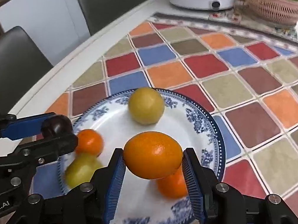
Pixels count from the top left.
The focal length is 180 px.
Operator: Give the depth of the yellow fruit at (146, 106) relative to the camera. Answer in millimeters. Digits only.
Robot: 226
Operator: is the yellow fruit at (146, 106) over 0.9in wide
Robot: Yes
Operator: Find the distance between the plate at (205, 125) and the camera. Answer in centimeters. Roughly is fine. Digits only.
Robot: 23
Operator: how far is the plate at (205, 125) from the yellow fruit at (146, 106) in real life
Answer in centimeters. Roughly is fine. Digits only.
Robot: 8
